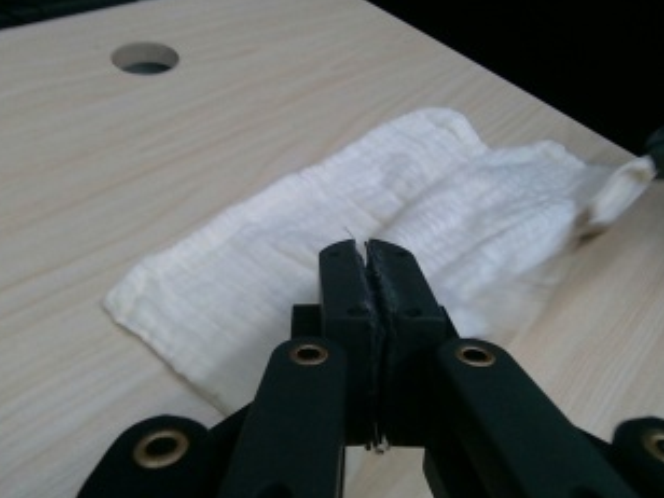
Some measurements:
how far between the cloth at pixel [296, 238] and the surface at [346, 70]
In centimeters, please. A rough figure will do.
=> 20 cm
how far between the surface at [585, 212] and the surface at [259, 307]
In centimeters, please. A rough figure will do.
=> 18 cm
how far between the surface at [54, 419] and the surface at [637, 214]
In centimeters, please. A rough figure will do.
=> 37 cm
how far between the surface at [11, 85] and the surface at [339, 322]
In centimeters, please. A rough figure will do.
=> 34 cm
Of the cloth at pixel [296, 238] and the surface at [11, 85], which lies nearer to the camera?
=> The cloth at pixel [296, 238]
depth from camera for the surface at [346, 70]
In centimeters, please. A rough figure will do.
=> 39 cm
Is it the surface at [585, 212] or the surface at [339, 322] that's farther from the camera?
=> The surface at [585, 212]
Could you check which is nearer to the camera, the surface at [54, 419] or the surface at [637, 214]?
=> The surface at [54, 419]
